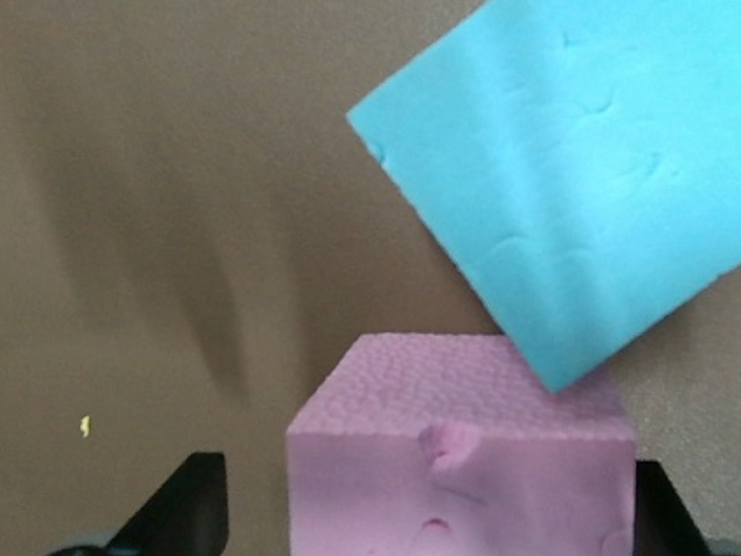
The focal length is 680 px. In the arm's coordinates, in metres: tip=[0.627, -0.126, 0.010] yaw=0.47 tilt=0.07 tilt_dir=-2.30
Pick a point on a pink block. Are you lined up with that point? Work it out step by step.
Pink block: pixel (460, 497)
Spot straight below the gripper: (426, 494)
Error right in the image: about 0.012 m
Error up in the image: about 0.022 m
Image right, in the arm's axes = (cos(yaw), sin(yaw)) = (cos(0.47), sin(0.47)) = (0.892, 0.453)
Image up, in the arm's axes = (-sin(yaw), cos(yaw)) = (-0.453, 0.892)
Move = error right * image right + error up * image up = 0.012 * (0.892, 0.453) + 0.022 * (-0.453, 0.892) = (0.001, 0.025) m
Goal = tip + move = (0.627, -0.126) + (0.001, 0.025) = (0.628, -0.101) m
Distance to move = sqrt(0.001^2 + 0.025^2) = 0.025 m
Lined up (within 0.02 m)? 0.025 >= 0.02, so no
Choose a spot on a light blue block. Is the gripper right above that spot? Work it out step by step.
Light blue block: pixel (612, 135)
Spot straight below the gripper: (426, 494)
Error right in the image: about 0.038 m
Error up in the image: about 0.084 m
Image right, in the arm's axes = (cos(yaw), sin(yaw)) = (cos(0.47), sin(0.47)) = (0.892, 0.453)
Image up, in the arm's axes = (-sin(yaw), cos(yaw)) = (-0.453, 0.892)
Move = error right * image right + error up * image up = 0.038 * (0.892, 0.453) + 0.084 * (-0.453, 0.892) = (-0.004, 0.092) m
Goal = tip + move = (0.627, -0.126) + (-0.004, 0.092) = (0.623, -0.034) m
Distance to move = sqrt((-0.004)^2 + 0.092^2) = 0.092 m
Lined up (within 0.02 m)? 0.092 >= 0.02, so no
